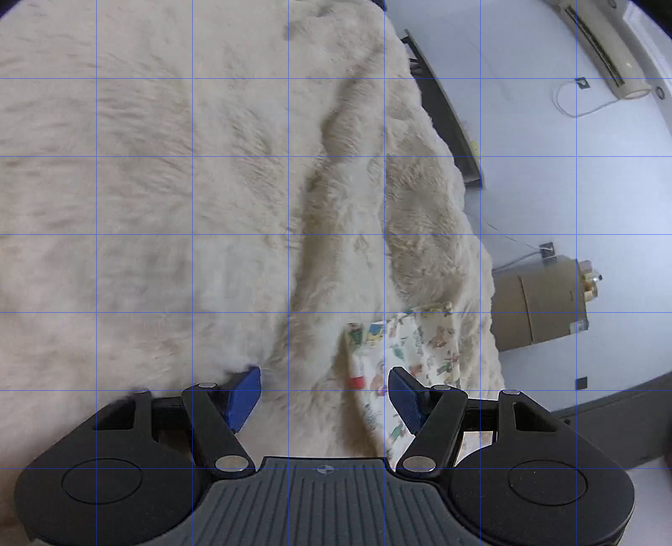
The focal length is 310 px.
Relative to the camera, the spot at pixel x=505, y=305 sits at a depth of one thousand three hundred twenty-five millimetres.
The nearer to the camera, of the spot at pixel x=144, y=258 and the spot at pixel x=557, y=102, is the spot at pixel x=144, y=258.
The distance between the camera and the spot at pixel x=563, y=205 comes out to one thousand four hundred seventy-three millimetres.
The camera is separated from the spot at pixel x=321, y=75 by two hundred twenty-seven millimetres.
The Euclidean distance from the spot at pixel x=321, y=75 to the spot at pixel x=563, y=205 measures one thousand nine hundred eighty-nine millimetres.
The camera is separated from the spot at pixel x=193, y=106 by one hundred nine millimetres.
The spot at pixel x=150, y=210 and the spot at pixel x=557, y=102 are two thousand four hundred fifteen millimetres apart.
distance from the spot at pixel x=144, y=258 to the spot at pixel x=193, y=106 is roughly seventy-one millimetres
